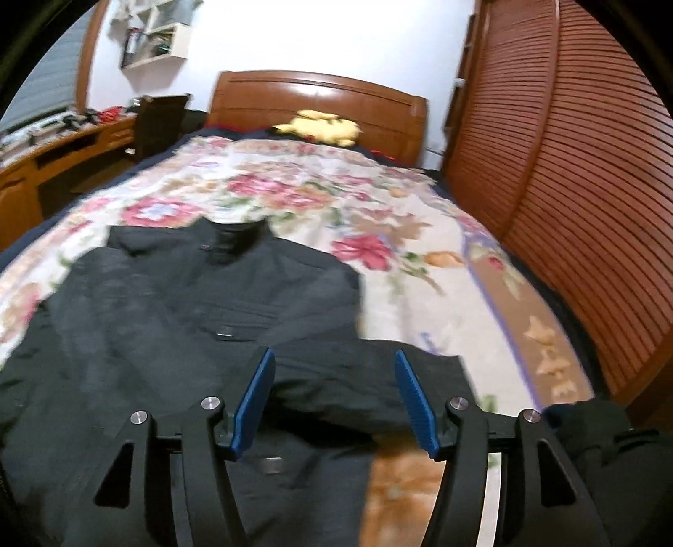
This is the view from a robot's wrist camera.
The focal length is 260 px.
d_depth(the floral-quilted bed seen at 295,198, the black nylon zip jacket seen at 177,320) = 16.2 in
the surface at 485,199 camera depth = 33.9 in
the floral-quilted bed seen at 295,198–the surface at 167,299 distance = 18.7 in
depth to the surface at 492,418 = 2.7 in
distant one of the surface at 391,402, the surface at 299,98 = the surface at 299,98
